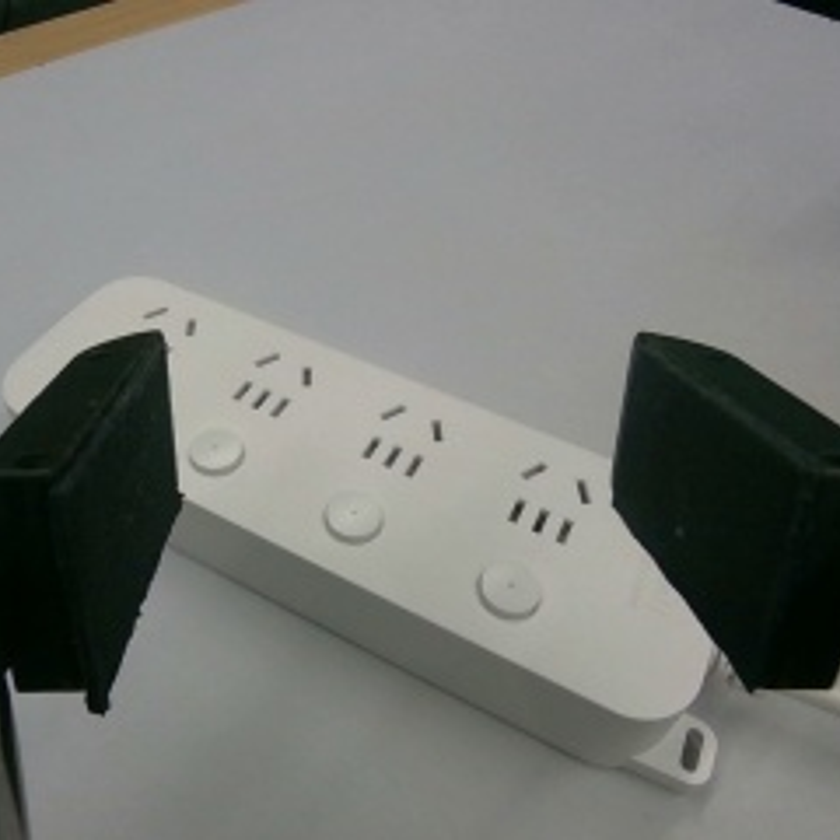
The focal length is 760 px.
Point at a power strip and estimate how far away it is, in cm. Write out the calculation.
Position in the image: (397, 512)
Edge pixels: (51, 329), (707, 668)
Span in pixels = √((707 − 51)² + (668 − 329)²) = 738 px
Physical span ≈ 20.5 cm
Depth = focal length × physical span / span in pixels = 760 × 20.5 / 738 = 21.1 cm
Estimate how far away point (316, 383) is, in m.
0.225
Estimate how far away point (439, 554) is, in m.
0.188
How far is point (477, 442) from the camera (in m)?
0.211
